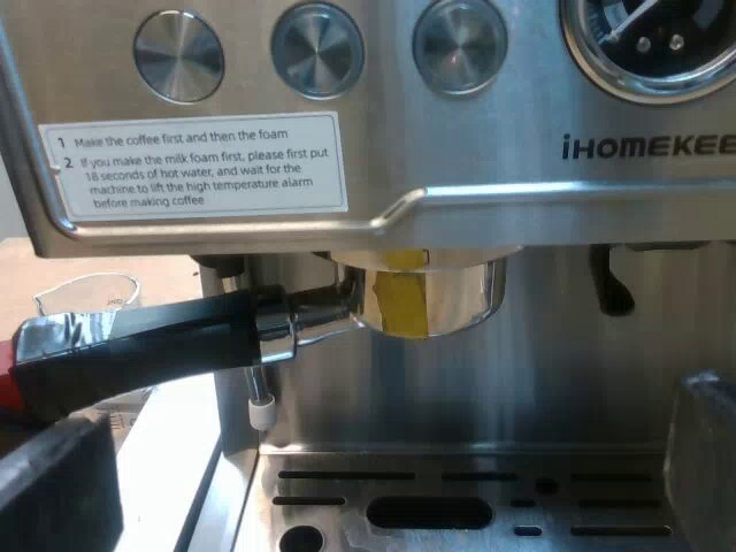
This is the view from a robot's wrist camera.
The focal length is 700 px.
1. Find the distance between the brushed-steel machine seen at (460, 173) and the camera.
By my estimate, the brushed-steel machine seen at (460, 173) is 165 millimeters from the camera.
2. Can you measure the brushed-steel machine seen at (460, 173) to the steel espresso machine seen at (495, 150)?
The distance from the brushed-steel machine seen at (460, 173) to the steel espresso machine seen at (495, 150) is 9 millimeters.
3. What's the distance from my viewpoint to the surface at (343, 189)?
In this image, the depth of the surface at (343, 189) is roughly 168 millimeters.
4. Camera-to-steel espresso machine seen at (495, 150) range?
The camera sees the steel espresso machine seen at (495, 150) at a depth of 162 millimeters.
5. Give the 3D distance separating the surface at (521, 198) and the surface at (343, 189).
The surface at (521, 198) and the surface at (343, 189) sit about 43 millimeters from each other.
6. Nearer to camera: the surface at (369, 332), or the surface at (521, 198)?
In the depth comparison of the surface at (369, 332) and the surface at (521, 198), the closer one is the surface at (521, 198).
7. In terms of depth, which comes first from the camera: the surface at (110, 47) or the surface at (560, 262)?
Of the surface at (110, 47) and the surface at (560, 262), the camera is closer to the surface at (110, 47).
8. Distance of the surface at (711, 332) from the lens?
The distance from the camera to the surface at (711, 332) comes out to 310 millimeters.
